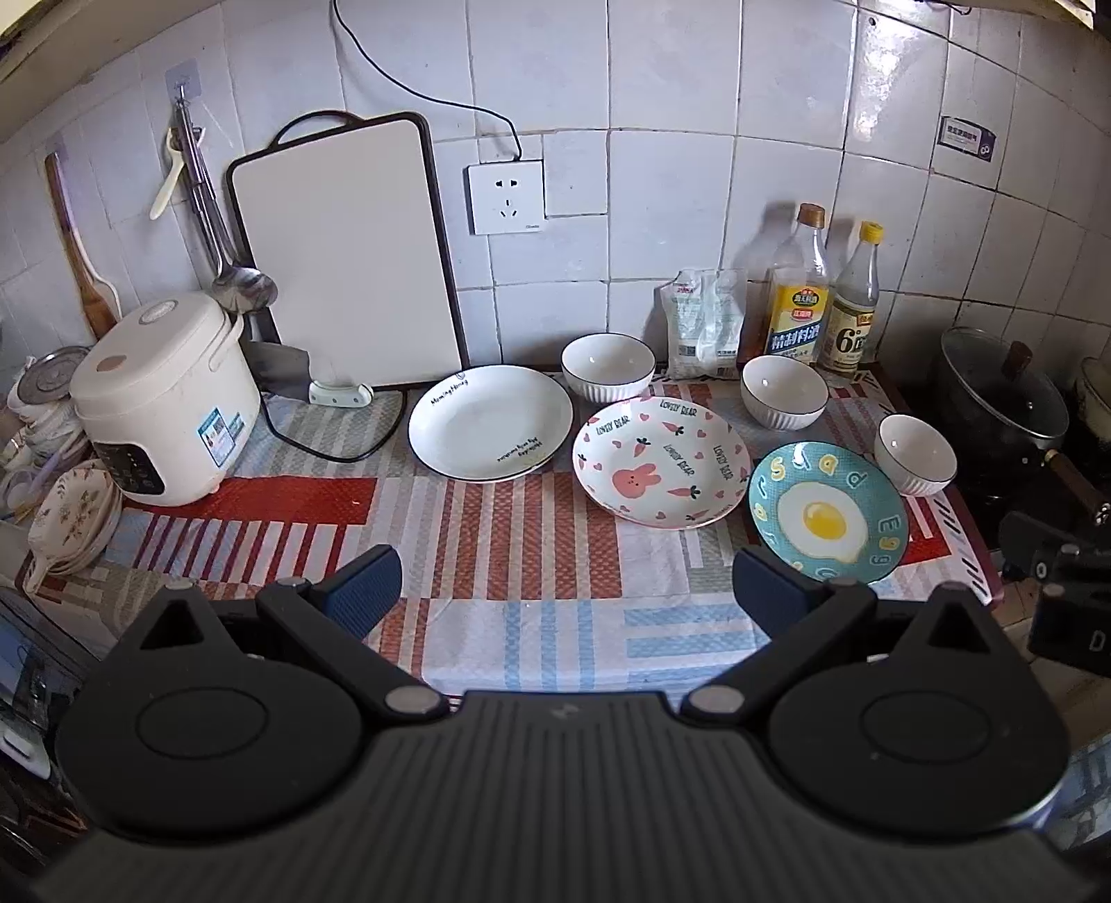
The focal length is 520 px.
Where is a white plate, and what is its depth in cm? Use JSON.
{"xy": [490, 424], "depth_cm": 65.4}
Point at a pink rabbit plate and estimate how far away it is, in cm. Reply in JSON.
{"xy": [661, 461], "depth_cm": 59.5}
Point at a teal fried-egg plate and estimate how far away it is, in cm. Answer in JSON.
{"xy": [828, 519], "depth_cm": 51.6}
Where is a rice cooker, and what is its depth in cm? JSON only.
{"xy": [160, 403], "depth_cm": 45.9}
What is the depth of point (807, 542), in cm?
49.7
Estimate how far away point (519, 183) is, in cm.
55.7
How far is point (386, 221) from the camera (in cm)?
55.9
